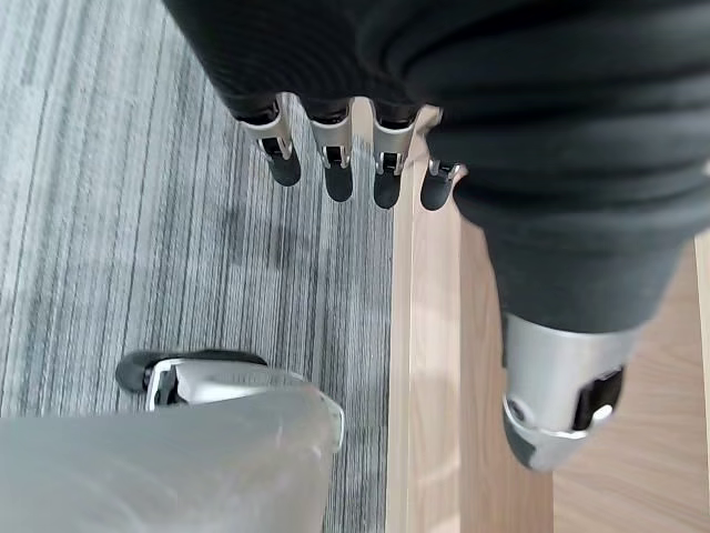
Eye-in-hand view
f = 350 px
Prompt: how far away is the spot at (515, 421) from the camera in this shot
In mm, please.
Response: 84 mm

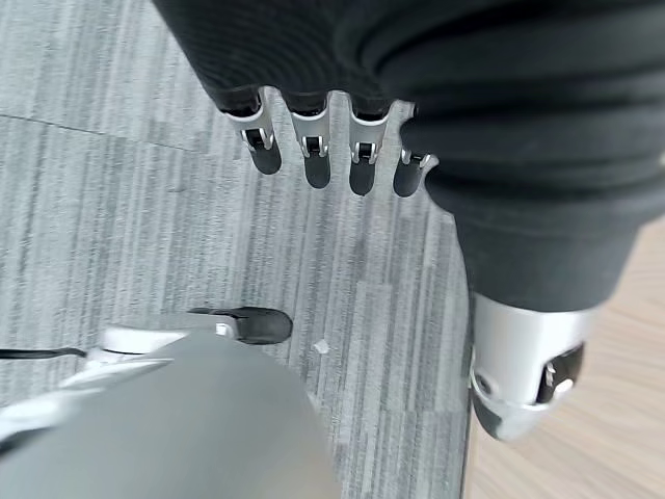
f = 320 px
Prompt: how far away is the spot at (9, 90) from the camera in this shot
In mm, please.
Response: 519 mm

